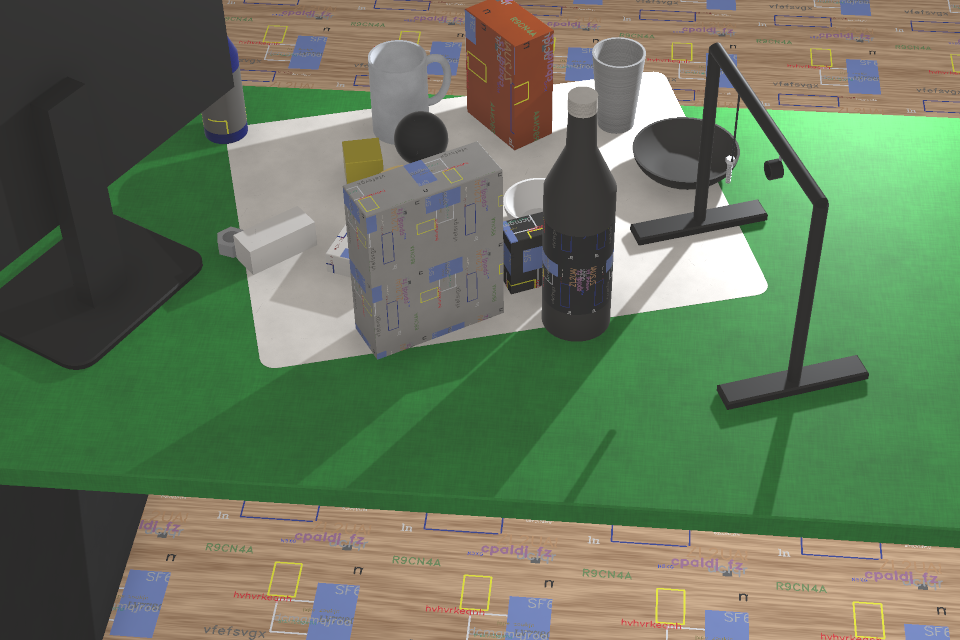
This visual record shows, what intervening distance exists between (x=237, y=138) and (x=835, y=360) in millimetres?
799

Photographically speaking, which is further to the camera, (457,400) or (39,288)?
(39,288)

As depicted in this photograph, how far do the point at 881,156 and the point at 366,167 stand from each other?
24.87 inches

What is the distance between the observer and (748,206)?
6.503 ft

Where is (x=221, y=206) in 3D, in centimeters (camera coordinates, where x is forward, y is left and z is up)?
(201.7, 31.0, 13.6)

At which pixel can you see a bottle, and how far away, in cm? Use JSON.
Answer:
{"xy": [578, 229], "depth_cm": 172.8}

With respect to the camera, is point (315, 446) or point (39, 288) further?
point (39, 288)

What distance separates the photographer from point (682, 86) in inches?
136.81

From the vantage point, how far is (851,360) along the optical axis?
179.2 centimetres

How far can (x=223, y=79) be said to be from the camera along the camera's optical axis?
1.969m

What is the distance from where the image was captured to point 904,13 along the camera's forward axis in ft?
12.006

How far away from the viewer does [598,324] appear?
1830 mm

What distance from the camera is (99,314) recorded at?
1867mm

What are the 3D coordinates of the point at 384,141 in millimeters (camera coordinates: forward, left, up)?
(2103, 119, 223)

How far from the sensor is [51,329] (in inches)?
72.84

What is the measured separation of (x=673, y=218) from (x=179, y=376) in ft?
1.967

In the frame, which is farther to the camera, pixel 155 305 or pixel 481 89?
pixel 481 89

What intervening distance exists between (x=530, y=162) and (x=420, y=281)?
0.352 metres

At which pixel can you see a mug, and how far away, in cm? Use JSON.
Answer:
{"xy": [401, 84], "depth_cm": 203.6}
